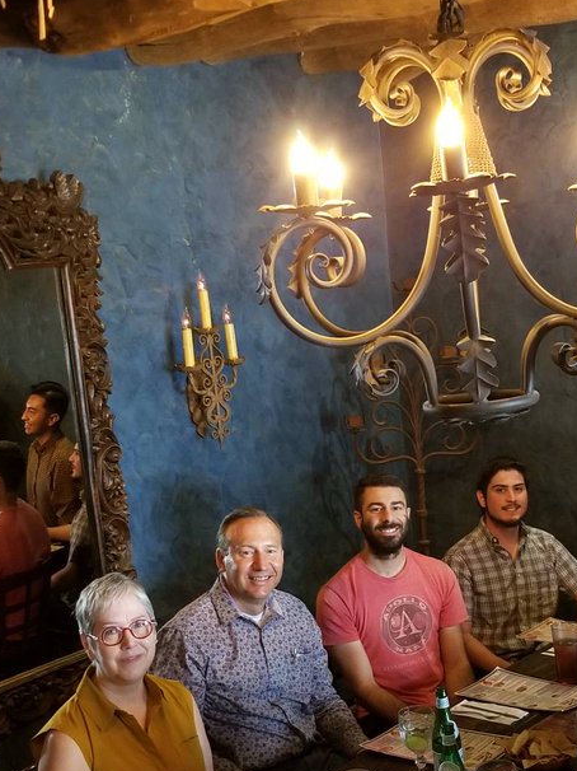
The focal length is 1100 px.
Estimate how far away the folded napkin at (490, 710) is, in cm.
324.6
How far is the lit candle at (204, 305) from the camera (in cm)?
450.4
